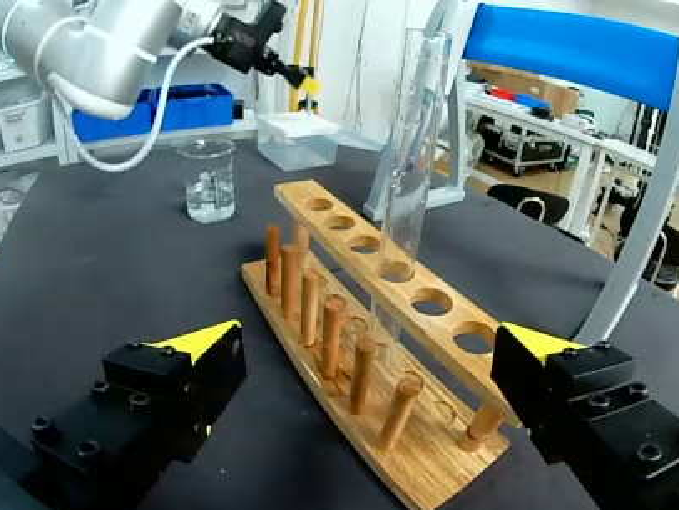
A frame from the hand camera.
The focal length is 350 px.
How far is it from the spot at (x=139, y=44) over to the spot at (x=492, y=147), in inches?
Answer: ~131.1 in
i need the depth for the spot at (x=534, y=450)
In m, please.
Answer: The depth is 0.173 m.
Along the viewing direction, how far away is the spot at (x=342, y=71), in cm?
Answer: It's about 237.0 cm away.
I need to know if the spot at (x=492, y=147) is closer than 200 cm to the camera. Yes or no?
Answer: no
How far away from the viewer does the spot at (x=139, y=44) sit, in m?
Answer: I'd estimate 0.279 m.
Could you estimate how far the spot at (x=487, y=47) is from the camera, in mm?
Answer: Depth: 278 mm.
